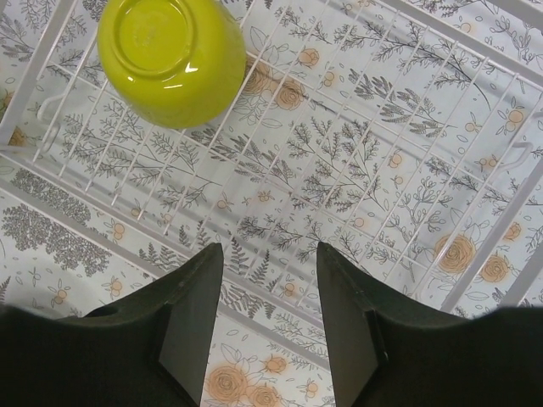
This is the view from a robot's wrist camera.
In the frame, are the gripper jaws left or right of the lime-green bowl @ x=172, y=54?
right
Within the camera frame, is the dish rack @ x=181, y=225 situated up or down from the lime-green bowl @ x=172, y=54?
down
With the gripper held still, would the dish rack @ x=181, y=225 need to move right to line up with it? Return a boolean.
True
i need to know: does the lime-green bowl @ x=172, y=54 go farther from the camera or closer to the camera when it's moved to the dish rack @ x=181, y=225?
farther
